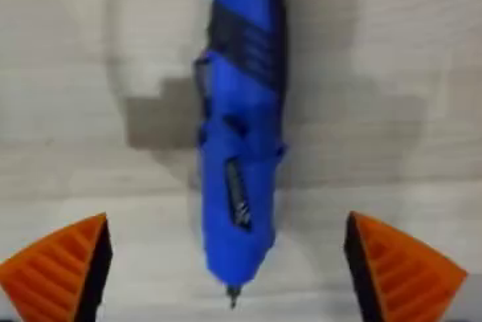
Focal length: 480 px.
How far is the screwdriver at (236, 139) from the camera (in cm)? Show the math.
Physical size ≈ 5.0 cm
Edge pixels: (199, 139), (282, 139)
Size in the image = 282 - 199 = 83 px
Depth = focal length * physical size / size in the image = 480 * 5.0 / 83 = 28.9 cm
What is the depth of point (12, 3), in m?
0.287
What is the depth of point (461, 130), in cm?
32.3
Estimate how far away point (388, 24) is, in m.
0.294
